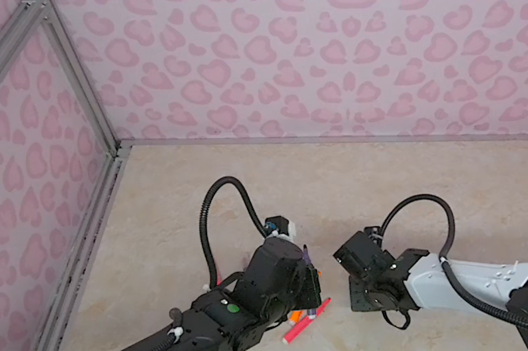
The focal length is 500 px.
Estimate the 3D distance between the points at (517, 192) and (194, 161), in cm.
75.9
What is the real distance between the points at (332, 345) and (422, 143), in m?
0.561
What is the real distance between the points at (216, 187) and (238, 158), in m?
0.564
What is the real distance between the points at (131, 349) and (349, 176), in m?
0.723
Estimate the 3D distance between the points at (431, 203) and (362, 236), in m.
0.144
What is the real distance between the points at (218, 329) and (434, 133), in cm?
84.3
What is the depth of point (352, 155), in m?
1.211
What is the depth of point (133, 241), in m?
1.056
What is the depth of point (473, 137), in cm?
126.2
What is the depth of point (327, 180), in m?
1.164
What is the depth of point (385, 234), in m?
0.880
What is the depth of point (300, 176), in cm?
116.7
